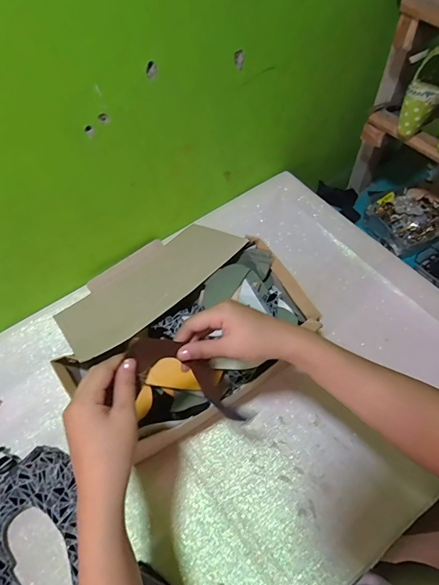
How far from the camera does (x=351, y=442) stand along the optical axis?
52.5cm

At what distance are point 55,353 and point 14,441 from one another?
14.3 centimetres

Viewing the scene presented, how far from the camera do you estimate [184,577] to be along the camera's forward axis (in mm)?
449

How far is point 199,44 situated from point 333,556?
2.292 feet

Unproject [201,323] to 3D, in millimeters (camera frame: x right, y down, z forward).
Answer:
(-18, 31, 370)

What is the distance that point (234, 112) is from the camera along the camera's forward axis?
66.0 centimetres

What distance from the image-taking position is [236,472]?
0.511 metres

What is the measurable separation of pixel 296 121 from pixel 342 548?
0.774 meters

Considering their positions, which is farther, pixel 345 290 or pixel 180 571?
pixel 345 290

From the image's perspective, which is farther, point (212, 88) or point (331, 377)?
point (212, 88)

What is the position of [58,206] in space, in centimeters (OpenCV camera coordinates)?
(-24.0, -12.8, 56.0)

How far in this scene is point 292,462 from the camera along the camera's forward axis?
515mm

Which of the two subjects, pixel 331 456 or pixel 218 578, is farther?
pixel 331 456

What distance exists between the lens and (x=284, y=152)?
83.8 cm

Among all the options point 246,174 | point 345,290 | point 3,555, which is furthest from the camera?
point 246,174

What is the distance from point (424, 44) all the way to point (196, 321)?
2.096 feet

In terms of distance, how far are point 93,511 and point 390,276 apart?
1.920 feet

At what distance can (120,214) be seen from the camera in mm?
631

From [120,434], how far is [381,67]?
2.831 ft

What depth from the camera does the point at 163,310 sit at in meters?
0.568

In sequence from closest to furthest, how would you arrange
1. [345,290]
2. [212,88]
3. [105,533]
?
[105,533]
[212,88]
[345,290]

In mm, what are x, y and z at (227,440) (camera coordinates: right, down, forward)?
(11, 213, 530)

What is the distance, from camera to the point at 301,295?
543 millimetres
